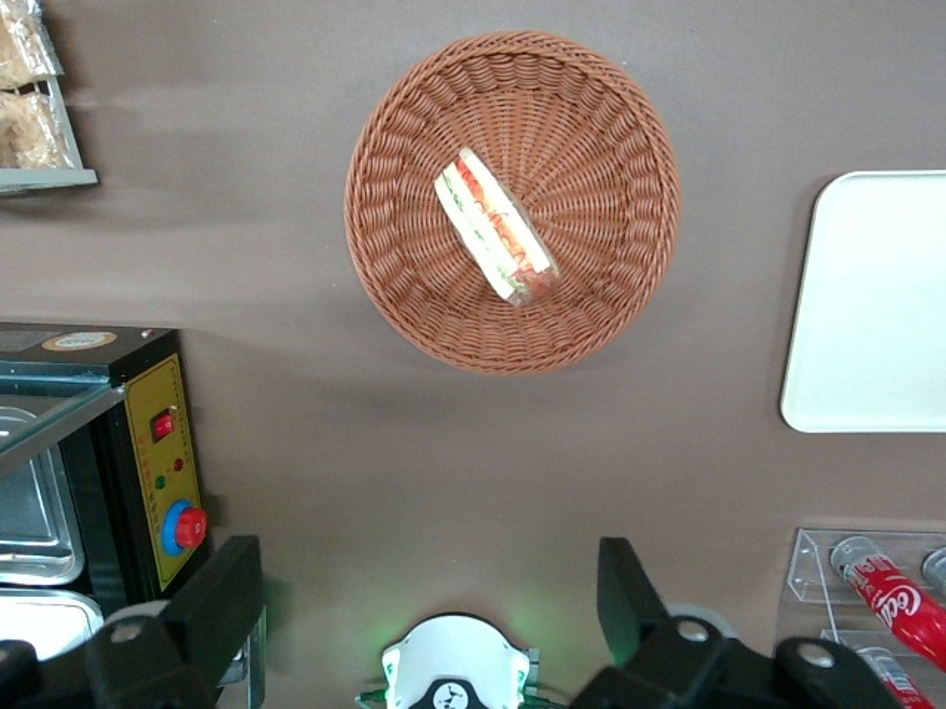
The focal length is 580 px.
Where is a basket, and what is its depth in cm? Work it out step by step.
Location: (609, 207)
Endpoints: (392, 323), (633, 82)
Apparent size = √((633 - 392)² + (323 - 82)²) = 341 px
Actual size ≈ 29.2 cm
Distance = focal length · actual size / apparent size = 580 · 29.2 / 341 = 49.7 cm
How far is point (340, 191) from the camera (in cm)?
55.5
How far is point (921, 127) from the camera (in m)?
0.517
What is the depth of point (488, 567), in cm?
69.5
